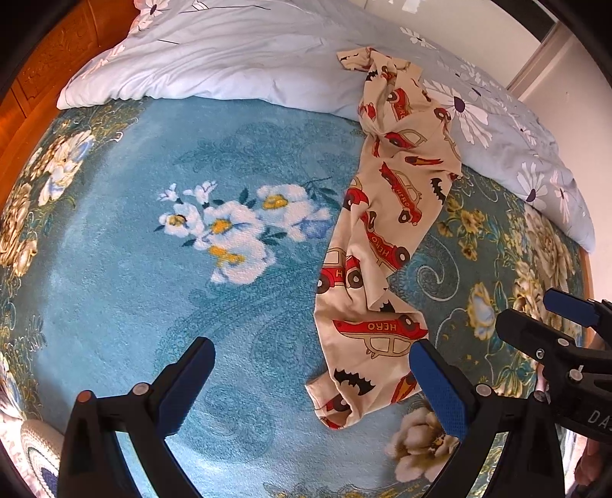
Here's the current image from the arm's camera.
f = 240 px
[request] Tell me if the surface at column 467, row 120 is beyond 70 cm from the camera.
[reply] no
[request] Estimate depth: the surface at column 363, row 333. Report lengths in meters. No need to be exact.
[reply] 0.24 m
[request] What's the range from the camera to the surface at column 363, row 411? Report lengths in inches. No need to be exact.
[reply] 8 in
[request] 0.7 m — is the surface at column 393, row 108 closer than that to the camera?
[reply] yes
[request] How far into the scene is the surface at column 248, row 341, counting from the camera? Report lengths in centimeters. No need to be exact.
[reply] 24 cm
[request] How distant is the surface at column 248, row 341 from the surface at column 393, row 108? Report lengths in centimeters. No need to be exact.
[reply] 36 cm
